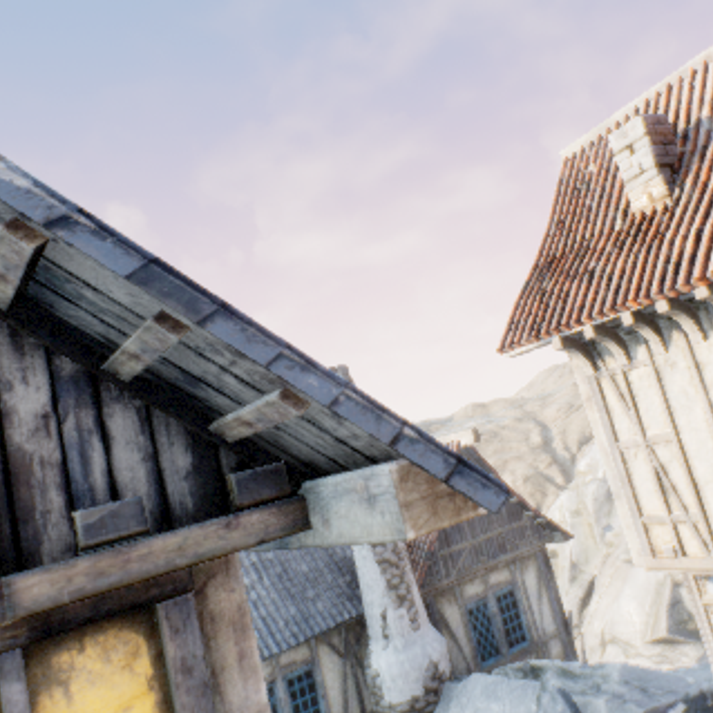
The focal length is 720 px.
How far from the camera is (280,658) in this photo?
47.5 feet

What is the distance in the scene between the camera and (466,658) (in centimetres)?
1593

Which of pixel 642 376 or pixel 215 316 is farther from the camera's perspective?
pixel 642 376

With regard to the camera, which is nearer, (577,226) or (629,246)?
(629,246)

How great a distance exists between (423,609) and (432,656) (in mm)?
899

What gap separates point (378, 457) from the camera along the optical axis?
95.9 inches

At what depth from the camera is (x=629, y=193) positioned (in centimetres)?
889

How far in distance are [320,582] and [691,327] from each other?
1038 cm

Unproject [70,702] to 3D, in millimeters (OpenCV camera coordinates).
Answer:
(-968, 1160, 2511)

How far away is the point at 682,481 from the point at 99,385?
744cm

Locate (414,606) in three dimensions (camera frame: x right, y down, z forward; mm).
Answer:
(1173, 4986, 14848)

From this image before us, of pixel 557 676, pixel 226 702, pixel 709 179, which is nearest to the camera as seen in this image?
pixel 226 702

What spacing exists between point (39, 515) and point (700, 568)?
7.81 m

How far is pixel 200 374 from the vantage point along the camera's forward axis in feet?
7.84

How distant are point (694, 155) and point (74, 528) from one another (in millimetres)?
8444

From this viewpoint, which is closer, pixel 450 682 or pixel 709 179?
pixel 709 179

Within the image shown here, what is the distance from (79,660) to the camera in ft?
8.38

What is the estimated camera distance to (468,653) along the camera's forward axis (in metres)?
16.0

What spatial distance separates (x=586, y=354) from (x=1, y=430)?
7779mm

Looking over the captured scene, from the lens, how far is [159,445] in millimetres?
2615

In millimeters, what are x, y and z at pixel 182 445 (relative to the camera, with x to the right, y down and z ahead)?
(-641, 318, 2659)

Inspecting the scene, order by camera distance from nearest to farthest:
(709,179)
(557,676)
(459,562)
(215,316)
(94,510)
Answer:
(215,316)
(94,510)
(709,179)
(557,676)
(459,562)

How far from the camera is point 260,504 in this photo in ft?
8.89
